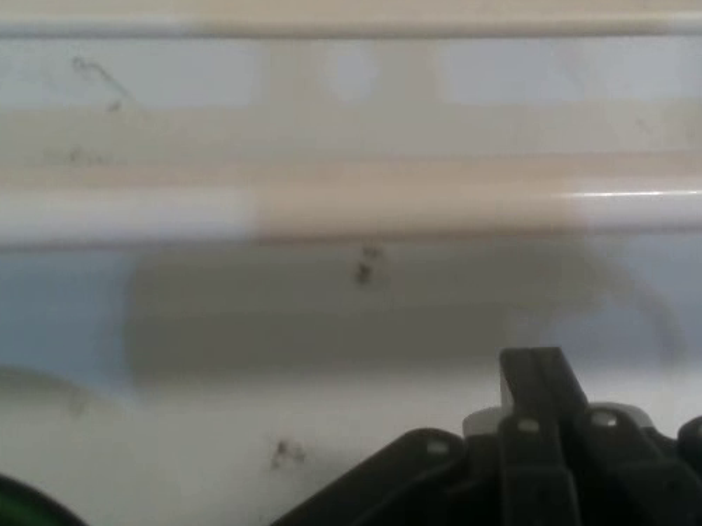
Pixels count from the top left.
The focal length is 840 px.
- range offset pixel (244, 311) behind pixel (34, 176) (mm): 124
- camera-to-pixel (398, 108) distance (mm): 336
- pixel (273, 265) distance from viewpoint (mm): 312
- pixel (279, 381) compared to pixel (657, 63), nearer: pixel (279, 381)
- depth to pixel (519, 87) (mm): 340
- Distance (pixel (519, 87), pixel (34, 176)) (mm): 215
